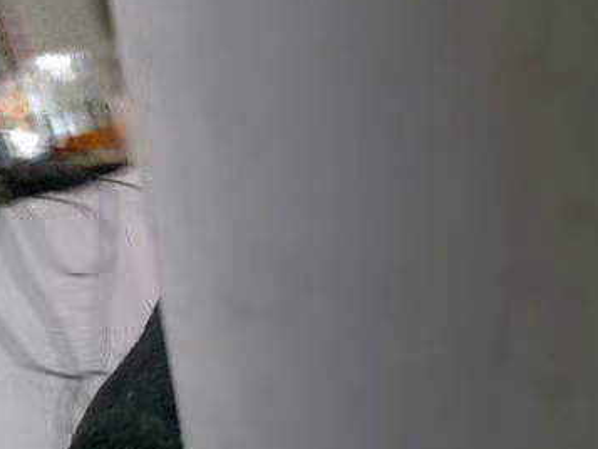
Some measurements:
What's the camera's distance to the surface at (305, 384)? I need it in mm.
about 56 mm
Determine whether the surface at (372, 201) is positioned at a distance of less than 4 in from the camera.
yes
